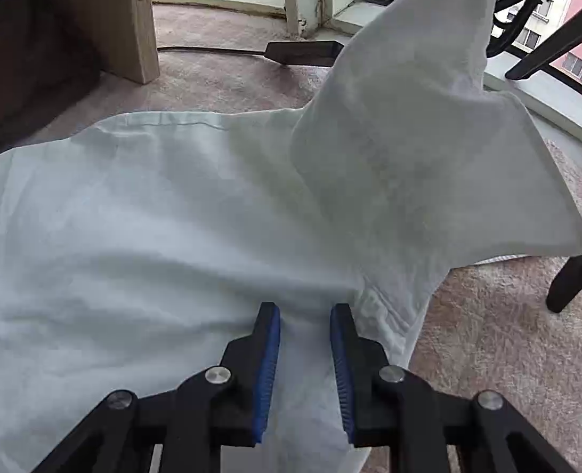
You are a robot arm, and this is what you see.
Q1. Along the viewing direction, how far away is the spot at pixel (193, 64) (cm)?
A1. 23.5

Q2. Along the viewing direction, how far away is the spot at pixel (183, 69) (cm)?
A2. 23.3

Q3. Along the viewing direction, how far away is the spot at pixel (518, 139) (cm)?
A3. 8.6

Q4. Along the viewing direction, how far away is the spot at pixel (535, 149) (cm)?
A4. 8.4

Q5. Along the viewing direction, how far away is the spot at pixel (35, 325) (cm)?
A5. 11.7

Q6. Along the viewing direction, how far away is the spot at pixel (220, 268) (cm)?
A6. 13.1

